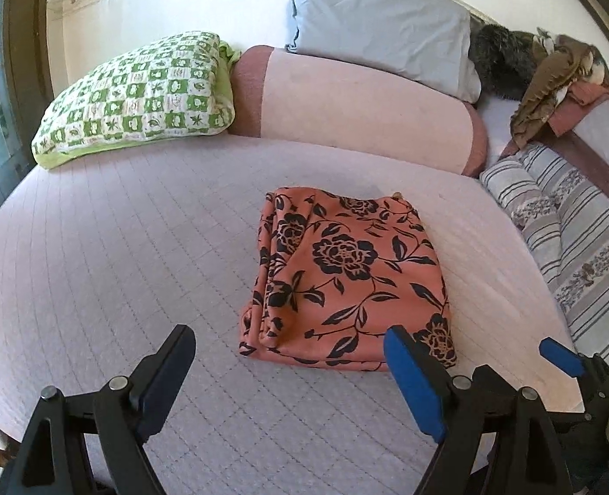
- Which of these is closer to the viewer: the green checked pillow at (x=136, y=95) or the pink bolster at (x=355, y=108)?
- The green checked pillow.
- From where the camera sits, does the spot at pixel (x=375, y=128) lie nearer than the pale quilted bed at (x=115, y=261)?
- No.
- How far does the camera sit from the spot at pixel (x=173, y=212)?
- 0.40 metres.
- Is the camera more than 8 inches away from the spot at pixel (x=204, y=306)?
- Yes.
